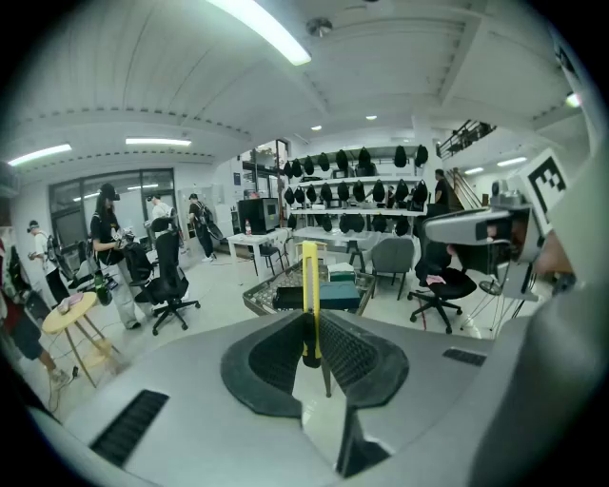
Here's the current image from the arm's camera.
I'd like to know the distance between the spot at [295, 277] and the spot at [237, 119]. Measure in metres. Looks like 3.12 m.
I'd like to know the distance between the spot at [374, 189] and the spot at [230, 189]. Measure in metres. Looks like 4.78 m.
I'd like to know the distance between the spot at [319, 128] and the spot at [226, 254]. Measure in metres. Looks like 6.94 m.
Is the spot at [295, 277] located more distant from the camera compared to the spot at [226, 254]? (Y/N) N
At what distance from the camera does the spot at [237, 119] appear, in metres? The camera is 2.10 m from the spot at [237, 119].
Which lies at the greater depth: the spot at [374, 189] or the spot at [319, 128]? The spot at [319, 128] is the more distant one.
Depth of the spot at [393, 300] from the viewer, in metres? 1.54 m.
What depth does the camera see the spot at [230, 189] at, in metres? Somewhere near 4.58 m.
